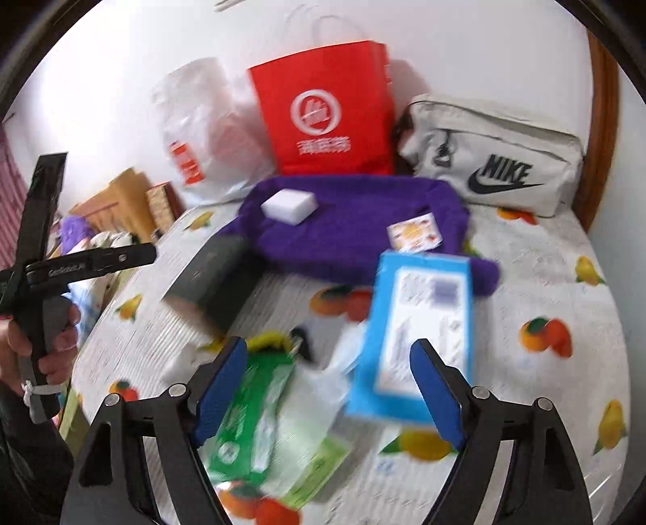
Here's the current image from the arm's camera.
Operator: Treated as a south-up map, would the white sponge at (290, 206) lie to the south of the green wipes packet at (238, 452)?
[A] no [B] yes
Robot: [B] yes
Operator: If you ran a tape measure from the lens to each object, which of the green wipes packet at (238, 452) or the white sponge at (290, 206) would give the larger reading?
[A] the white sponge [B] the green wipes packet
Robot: [A] the white sponge
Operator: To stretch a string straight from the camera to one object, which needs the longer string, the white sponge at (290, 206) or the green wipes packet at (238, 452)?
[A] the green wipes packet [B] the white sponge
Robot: [B] the white sponge
